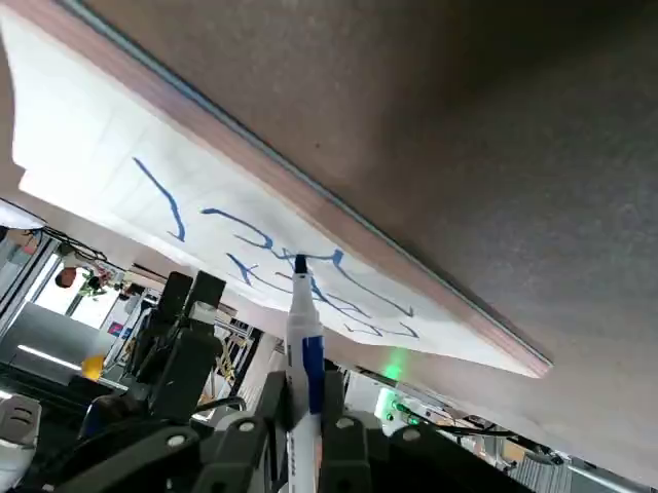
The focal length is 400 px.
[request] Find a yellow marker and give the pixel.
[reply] I'd need a view that shows the yellow marker, and this one doesn't.
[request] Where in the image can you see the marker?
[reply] (301, 328)
